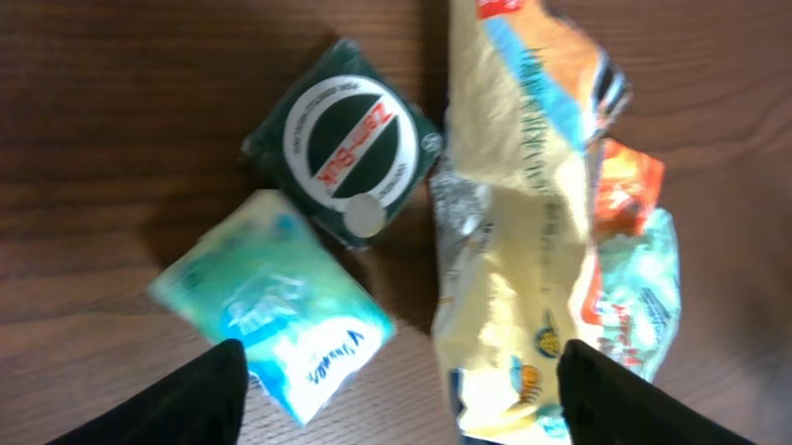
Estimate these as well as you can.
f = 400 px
Operator check: the green packet at (344,142) left or right of TCP?
Answer: left
Moving forward 0.1 m along where it's aimed, does the hand stay short of the green packet at (344,142)?
Answer: no
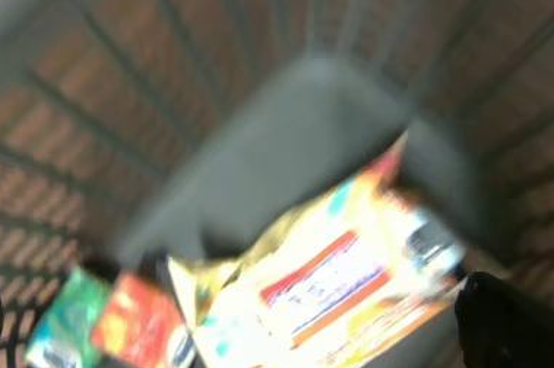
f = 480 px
Operator check: the green packet left or right of TCP?
Answer: left
Moving forward 0.37 m along where it's aimed, does the hand stay short of the green packet?
Answer: no
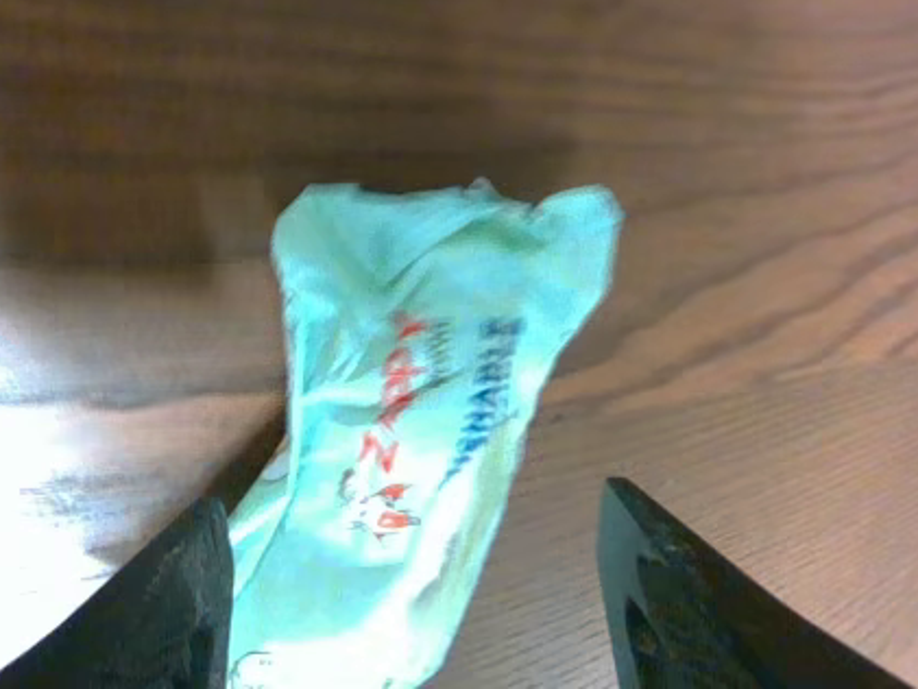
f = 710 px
Moving forward 0.03 m along where it's aimed, does the hand stay short of the snack bag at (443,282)?
Answer: yes
